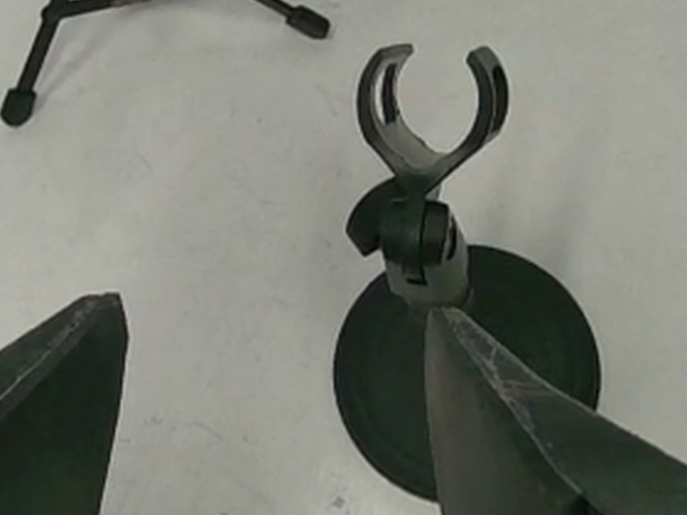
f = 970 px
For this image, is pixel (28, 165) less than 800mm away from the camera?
Yes
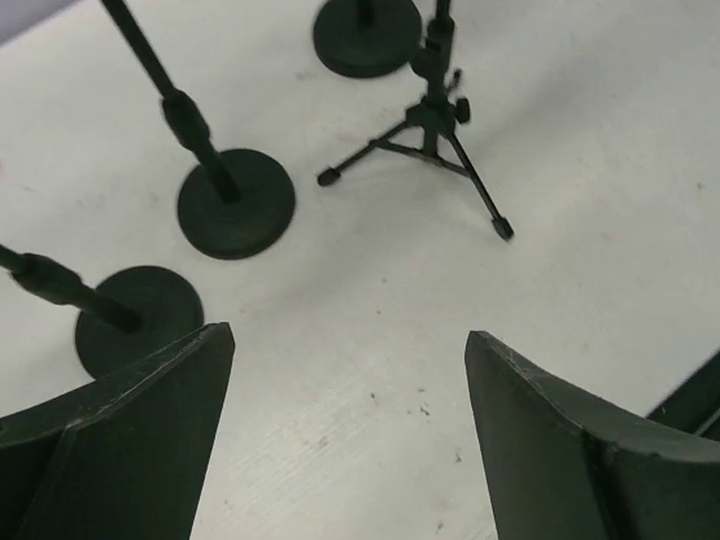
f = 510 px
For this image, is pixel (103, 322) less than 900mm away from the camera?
Yes
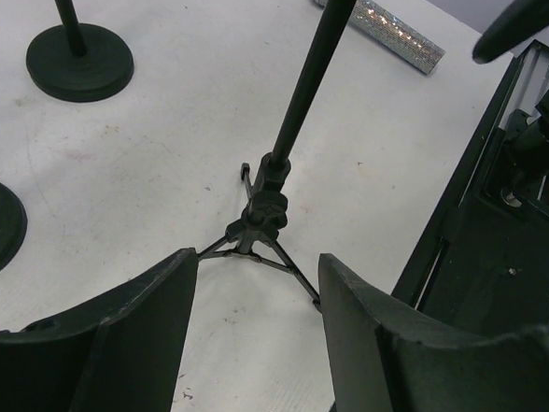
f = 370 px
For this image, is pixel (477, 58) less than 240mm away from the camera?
Yes
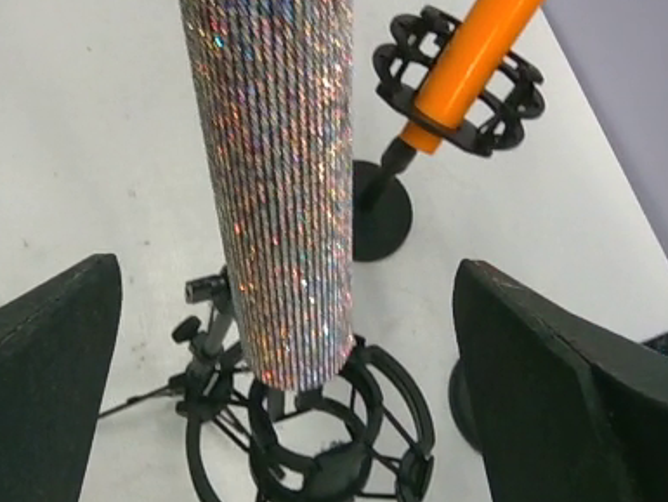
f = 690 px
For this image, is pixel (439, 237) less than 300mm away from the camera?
No
